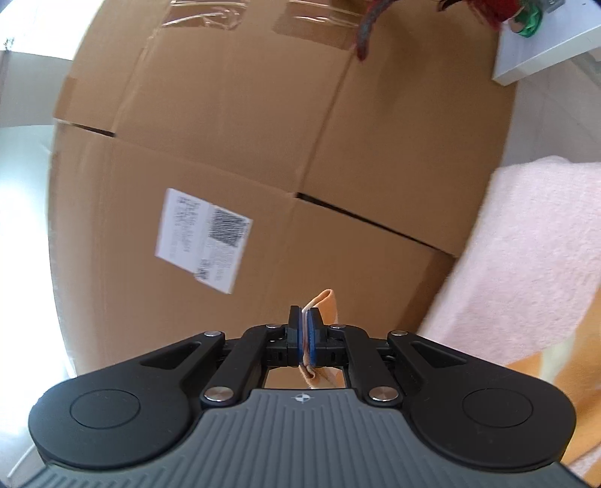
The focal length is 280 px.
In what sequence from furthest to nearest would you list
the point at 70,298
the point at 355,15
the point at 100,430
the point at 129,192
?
1. the point at 70,298
2. the point at 129,192
3. the point at 355,15
4. the point at 100,430

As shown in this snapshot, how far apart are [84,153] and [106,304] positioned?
0.662 ft

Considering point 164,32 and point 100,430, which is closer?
point 100,430

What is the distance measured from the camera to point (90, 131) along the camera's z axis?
246 millimetres

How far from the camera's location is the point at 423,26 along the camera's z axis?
0.625 feet

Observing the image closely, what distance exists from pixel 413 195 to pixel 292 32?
192mm

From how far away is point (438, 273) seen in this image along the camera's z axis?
0.250 m

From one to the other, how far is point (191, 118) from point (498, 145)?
11.83 inches

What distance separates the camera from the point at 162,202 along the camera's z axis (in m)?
0.253

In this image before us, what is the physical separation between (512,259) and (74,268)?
0.490m

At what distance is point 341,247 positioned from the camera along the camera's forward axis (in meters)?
0.248

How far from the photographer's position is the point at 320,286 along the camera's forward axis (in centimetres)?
26.0

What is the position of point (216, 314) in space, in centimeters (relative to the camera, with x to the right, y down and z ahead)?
(-9.2, 7.1, 27.9)

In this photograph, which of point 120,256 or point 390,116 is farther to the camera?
point 120,256

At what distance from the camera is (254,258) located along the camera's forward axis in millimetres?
257

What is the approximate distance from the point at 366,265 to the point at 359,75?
0.175m

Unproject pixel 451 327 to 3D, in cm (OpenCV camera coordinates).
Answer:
(11.5, 6.2, 18.8)

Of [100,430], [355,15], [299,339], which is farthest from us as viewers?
[355,15]

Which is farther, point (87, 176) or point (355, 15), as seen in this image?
point (87, 176)

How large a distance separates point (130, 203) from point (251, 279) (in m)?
0.158

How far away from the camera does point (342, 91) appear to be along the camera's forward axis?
0.705 feet

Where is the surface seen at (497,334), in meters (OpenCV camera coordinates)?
(0.109, 0.049, 0.122)

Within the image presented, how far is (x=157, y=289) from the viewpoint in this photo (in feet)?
0.921
